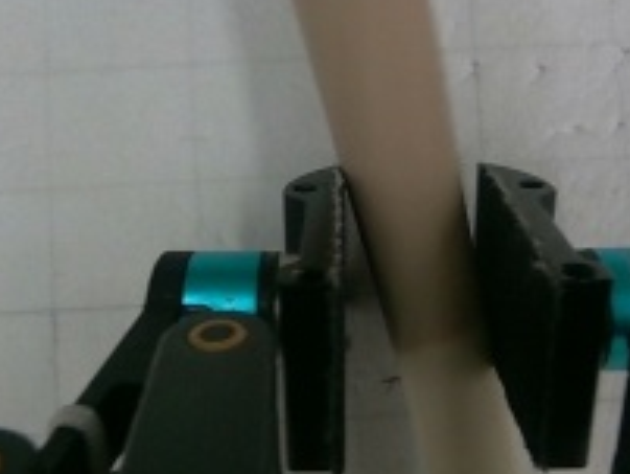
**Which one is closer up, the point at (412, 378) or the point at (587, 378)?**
The point at (587, 378) is closer.

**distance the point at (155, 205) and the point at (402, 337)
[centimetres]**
I get 4.7 centimetres.

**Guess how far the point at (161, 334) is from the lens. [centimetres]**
Depth: 7.2 centimetres.

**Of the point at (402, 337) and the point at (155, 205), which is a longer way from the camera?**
I'd go with the point at (155, 205).

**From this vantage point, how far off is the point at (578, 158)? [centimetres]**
Around 11.2 centimetres.

